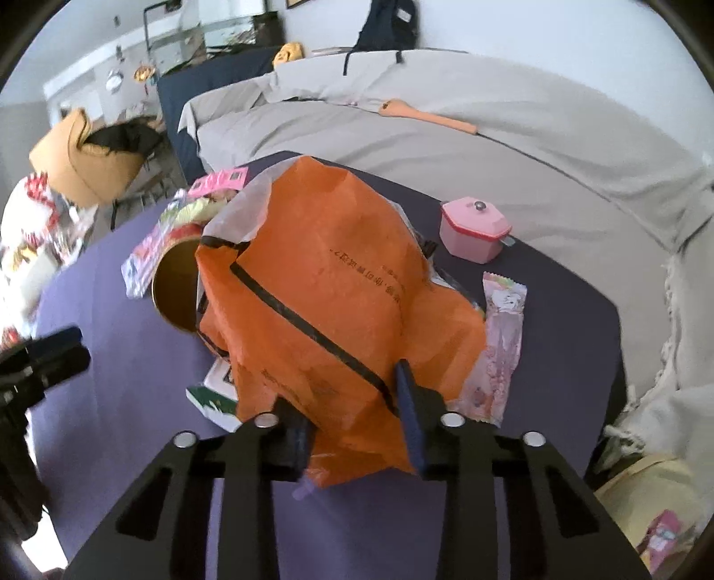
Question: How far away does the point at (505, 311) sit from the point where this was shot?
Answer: 16.6 centimeters.

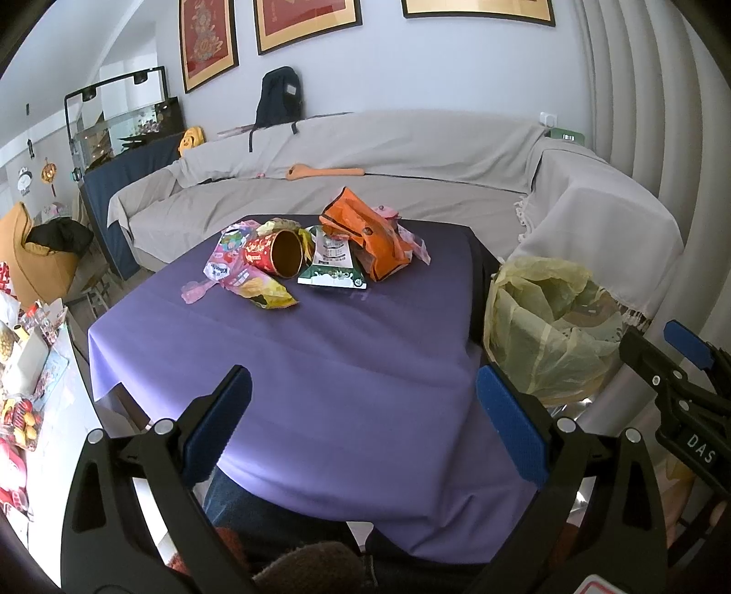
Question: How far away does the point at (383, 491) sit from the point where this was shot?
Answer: 16.6 centimeters.

